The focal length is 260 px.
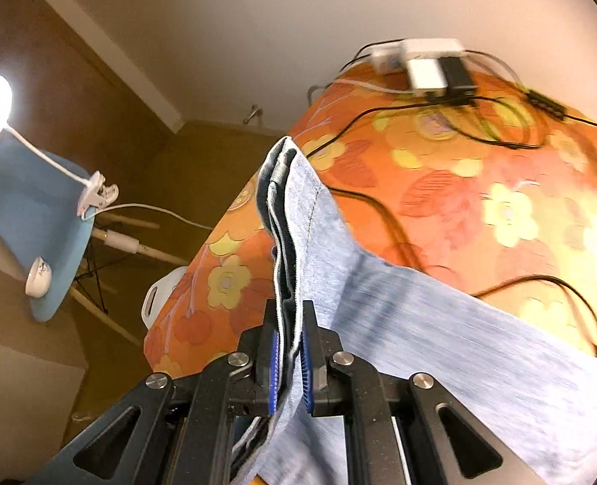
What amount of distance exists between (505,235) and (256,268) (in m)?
0.261

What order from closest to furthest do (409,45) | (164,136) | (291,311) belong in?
(291,311) → (409,45) → (164,136)

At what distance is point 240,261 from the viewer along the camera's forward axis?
30.0 centimetres

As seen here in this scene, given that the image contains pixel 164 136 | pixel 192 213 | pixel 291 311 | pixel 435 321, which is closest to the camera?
pixel 291 311

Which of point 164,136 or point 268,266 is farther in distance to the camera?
point 164,136

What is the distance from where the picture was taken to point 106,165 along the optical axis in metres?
1.247

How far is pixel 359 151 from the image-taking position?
295mm

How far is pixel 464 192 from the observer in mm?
221

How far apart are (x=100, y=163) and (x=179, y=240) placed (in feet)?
2.810

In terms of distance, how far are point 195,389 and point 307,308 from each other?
0.188 feet

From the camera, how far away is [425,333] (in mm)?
183

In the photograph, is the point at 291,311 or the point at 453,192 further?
the point at 453,192

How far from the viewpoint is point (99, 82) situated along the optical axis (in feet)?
3.144

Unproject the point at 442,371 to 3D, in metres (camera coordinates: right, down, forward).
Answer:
(0.113, 0.099, 0.163)

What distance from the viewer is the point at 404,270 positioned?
0.700 ft

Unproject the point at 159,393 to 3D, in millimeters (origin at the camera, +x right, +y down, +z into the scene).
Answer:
(-39, 43, 58)

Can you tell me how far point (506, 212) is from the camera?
0.639ft

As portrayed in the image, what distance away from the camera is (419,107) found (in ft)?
0.946

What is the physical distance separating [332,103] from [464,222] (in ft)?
0.888

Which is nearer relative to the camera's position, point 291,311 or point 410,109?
point 291,311

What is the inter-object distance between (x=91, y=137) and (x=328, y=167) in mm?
1564

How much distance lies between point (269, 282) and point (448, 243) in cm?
18.3

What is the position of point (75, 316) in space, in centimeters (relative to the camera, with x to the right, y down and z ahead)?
(-124.4, 41.4, 103.1)
